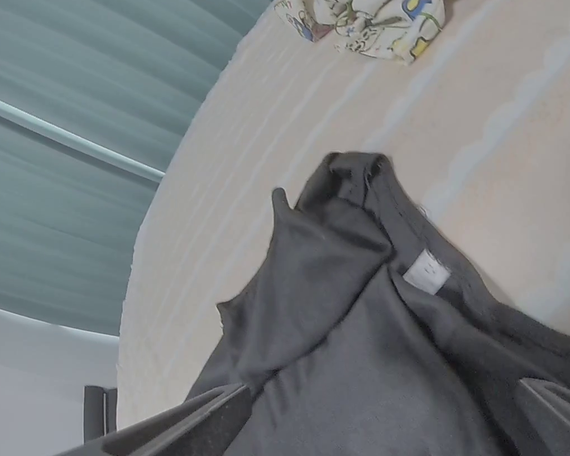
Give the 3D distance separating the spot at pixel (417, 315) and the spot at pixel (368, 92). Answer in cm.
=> 18.8
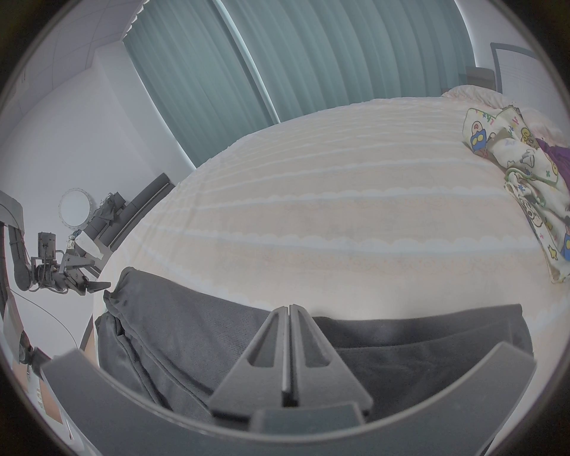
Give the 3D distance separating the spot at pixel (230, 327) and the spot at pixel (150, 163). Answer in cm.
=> 250.2
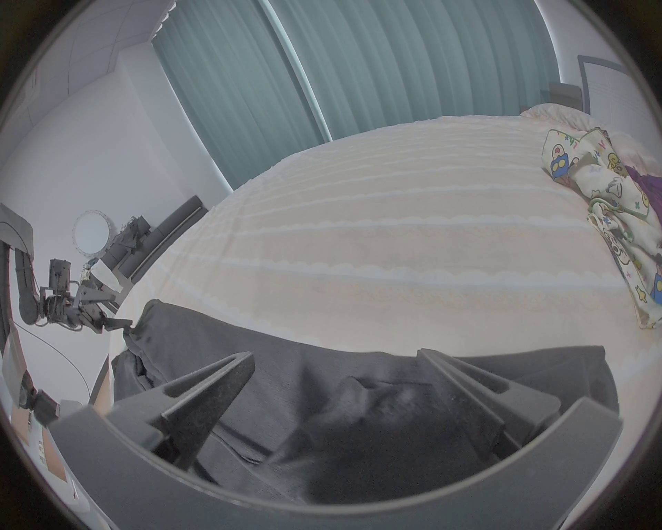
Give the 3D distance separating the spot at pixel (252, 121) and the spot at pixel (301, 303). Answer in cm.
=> 199.3
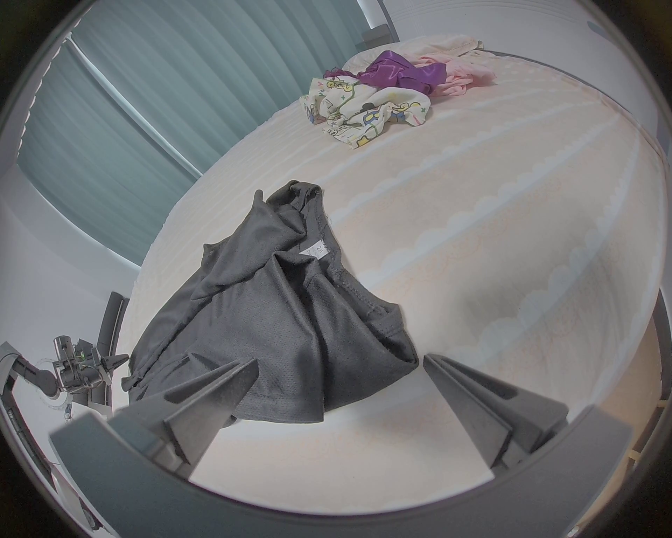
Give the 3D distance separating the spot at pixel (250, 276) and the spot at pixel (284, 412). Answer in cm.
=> 13.4
